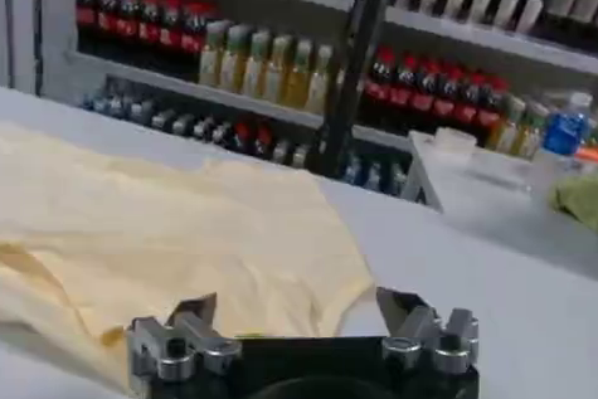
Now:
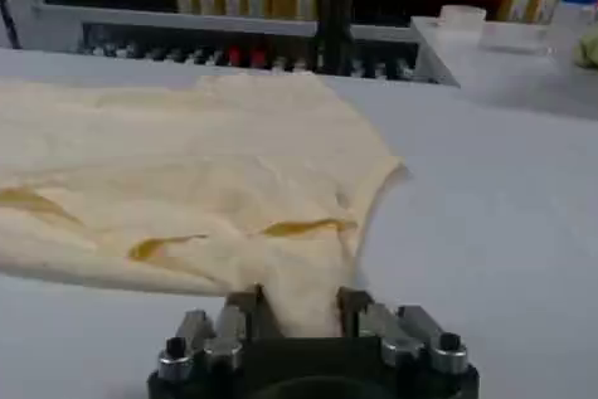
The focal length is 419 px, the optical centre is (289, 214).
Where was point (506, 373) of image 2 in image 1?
out of view
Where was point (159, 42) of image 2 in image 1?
[174, 104]
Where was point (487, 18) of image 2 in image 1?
[478, 144]
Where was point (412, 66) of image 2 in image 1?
[405, 172]
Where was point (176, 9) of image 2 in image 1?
[197, 79]
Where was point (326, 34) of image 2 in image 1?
[330, 129]
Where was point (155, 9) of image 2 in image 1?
[178, 76]
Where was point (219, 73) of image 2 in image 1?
[224, 157]
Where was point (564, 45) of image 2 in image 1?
[542, 185]
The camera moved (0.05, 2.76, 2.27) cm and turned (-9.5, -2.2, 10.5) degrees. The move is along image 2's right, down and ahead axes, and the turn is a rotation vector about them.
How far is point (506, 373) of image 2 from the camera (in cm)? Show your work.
Match in image 1: out of view, so can't triangulate
Depth by eye ≈ 20.2 cm
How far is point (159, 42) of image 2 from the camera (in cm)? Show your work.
Match in image 1: (174, 104)
Lens distortion: small
Corrected for the turn = (174, 104) rotated by (9.5, 2.2, -10.5) degrees = (160, 51)
Parallax in y = 51 - 42 = 9 px, too small to triangulate
Depth by eye ≈ 151.6 cm
